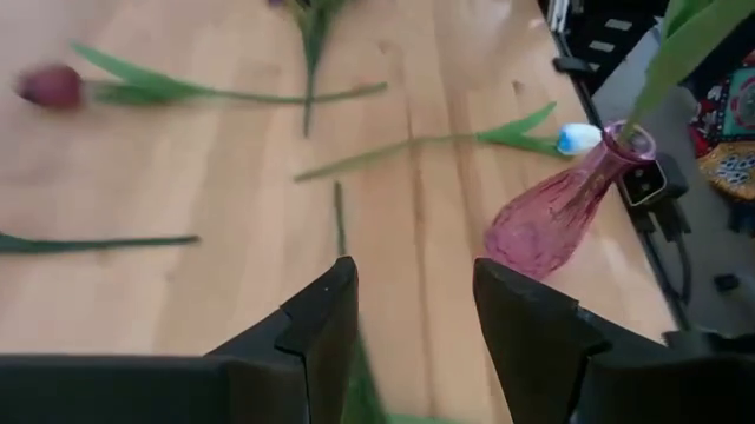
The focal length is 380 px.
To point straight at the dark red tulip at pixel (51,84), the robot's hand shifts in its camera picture up.
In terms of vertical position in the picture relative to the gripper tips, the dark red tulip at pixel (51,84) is further up.
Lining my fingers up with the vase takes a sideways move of 4.3 inches right.
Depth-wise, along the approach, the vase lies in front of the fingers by 6.9 inches.
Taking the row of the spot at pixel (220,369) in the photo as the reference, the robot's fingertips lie above it.
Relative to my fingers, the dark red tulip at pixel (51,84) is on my left.
